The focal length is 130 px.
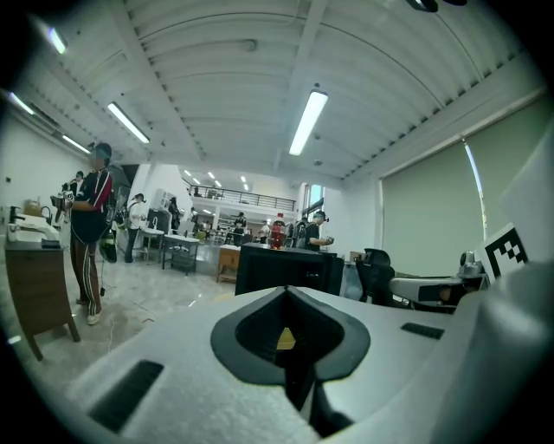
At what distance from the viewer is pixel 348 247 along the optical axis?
9.242 feet

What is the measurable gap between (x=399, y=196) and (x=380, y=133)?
3.795 feet

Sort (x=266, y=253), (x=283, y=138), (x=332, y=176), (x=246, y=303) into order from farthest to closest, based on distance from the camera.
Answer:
(x=332, y=176) > (x=283, y=138) > (x=266, y=253) > (x=246, y=303)

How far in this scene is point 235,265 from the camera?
2.426 m

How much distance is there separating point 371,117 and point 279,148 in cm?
164.8

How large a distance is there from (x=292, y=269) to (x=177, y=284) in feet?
7.796

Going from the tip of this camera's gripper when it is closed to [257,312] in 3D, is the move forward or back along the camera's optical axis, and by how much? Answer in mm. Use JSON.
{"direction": "back", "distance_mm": 42}

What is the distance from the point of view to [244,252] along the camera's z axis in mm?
488

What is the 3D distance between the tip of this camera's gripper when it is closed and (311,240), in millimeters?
1895

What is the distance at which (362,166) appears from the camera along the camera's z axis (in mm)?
2551

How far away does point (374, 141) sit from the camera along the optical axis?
5.819 ft

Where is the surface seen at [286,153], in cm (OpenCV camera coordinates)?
(16.3, -144.5, 262.6)

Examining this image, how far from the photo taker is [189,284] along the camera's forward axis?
1918mm

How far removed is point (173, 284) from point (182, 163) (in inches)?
111.39

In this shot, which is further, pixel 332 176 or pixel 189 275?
pixel 332 176

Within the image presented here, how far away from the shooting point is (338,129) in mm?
1751

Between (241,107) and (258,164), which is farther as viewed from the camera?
(258,164)

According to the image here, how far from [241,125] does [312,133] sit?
1205 mm

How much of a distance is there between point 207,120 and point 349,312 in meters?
2.773

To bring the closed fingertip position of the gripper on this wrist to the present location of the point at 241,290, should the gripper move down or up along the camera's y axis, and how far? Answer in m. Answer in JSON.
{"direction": "down", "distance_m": 0.223}

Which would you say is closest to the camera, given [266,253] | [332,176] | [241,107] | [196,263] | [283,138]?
[266,253]

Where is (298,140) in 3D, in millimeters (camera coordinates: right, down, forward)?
(283, -1204, 1775)

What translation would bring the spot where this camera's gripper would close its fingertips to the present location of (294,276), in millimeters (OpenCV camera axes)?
(59, 186, 433)

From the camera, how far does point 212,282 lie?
7.401ft

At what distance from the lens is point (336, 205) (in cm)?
345.2

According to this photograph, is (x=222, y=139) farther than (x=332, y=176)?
No

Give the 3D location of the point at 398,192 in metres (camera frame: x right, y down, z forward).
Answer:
(2.205, -0.523, 1.899)
